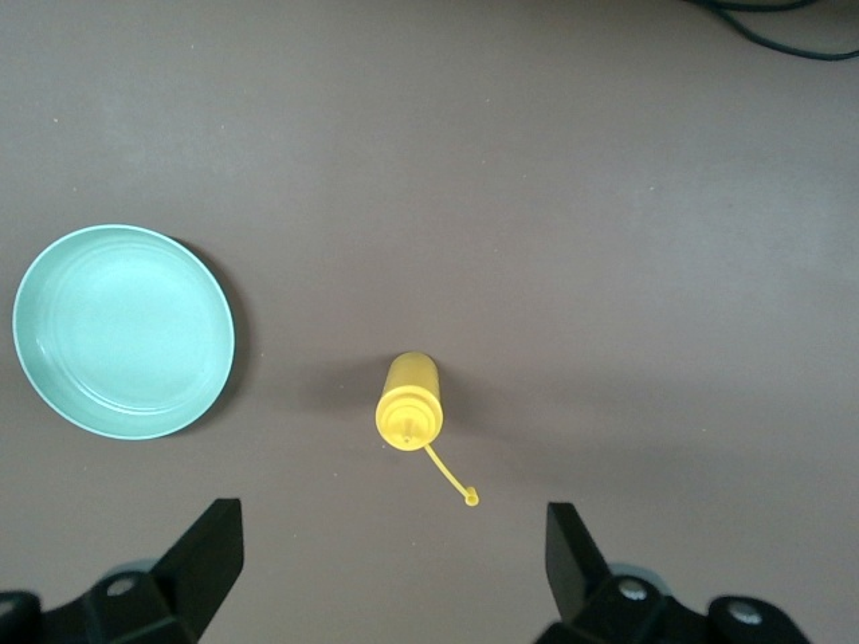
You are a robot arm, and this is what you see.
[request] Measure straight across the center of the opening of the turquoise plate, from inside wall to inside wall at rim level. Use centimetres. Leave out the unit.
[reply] 18.6
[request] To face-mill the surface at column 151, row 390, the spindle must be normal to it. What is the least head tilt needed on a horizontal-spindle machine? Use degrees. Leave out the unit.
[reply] 87
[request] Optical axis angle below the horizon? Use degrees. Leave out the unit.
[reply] 81
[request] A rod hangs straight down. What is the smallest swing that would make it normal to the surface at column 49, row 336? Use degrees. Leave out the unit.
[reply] 21
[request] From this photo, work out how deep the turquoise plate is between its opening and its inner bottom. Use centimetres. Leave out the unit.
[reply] 2.0
